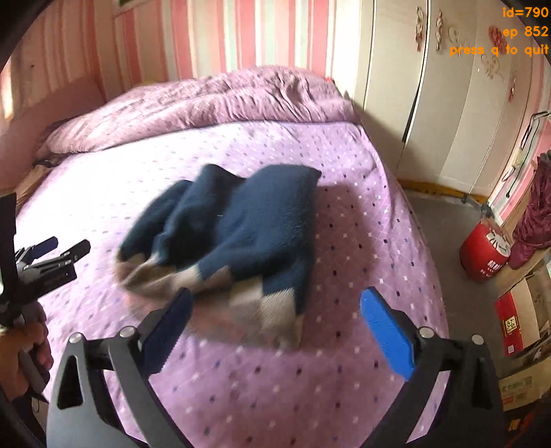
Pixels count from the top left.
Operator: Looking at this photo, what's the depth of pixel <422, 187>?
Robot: Somewhere near 126.7 centimeters.
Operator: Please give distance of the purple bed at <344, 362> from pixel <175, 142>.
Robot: Straight line: 82.5 centimeters.
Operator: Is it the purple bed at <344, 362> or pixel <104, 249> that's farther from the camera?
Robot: Pixel <104, 249> is the farther one.
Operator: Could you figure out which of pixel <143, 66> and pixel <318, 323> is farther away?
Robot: pixel <143, 66>
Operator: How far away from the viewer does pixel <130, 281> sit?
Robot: Roughly 22.1 centimeters.
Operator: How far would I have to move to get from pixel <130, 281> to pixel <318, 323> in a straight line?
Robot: Roughly 26.1 centimeters in a straight line.
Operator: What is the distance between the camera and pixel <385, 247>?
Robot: Its depth is about 35.2 centimeters.
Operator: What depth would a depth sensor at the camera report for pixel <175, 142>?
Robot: Maybe 69.1 centimeters.
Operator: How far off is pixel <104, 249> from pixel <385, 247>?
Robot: About 59.4 centimeters.
